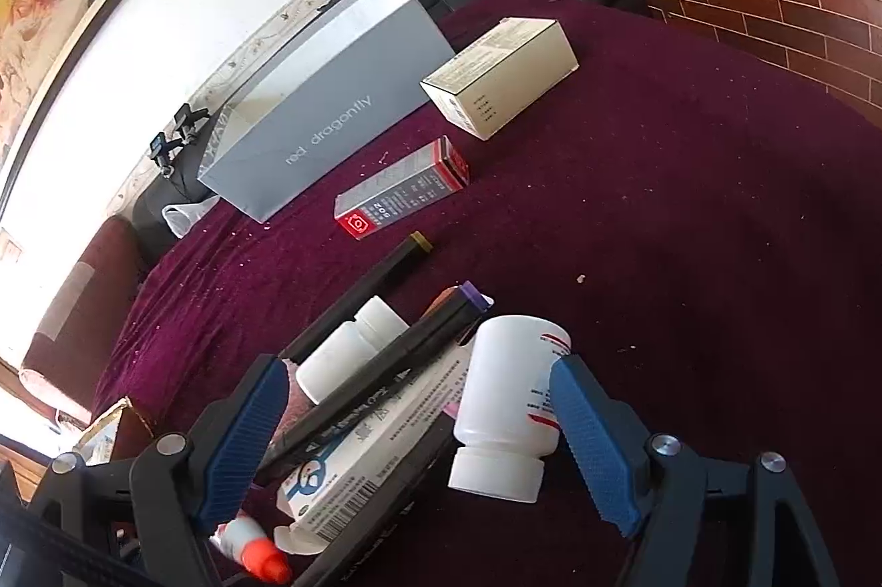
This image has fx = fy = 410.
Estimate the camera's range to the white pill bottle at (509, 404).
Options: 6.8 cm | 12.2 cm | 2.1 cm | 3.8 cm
12.2 cm
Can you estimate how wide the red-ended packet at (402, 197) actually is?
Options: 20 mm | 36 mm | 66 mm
36 mm
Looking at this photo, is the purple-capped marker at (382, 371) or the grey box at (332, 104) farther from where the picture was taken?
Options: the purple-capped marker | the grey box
the grey box
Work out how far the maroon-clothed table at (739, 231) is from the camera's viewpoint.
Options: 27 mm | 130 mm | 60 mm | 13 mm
130 mm
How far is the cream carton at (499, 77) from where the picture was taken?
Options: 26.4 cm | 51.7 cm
26.4 cm
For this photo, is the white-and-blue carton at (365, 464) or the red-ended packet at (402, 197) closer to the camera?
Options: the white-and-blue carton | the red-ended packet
the white-and-blue carton
